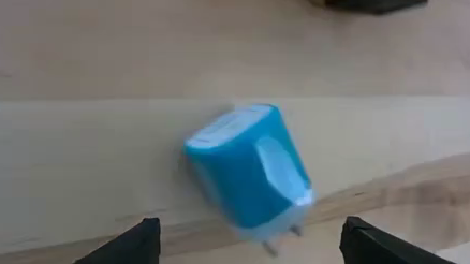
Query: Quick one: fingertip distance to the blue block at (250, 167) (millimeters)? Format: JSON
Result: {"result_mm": 25}
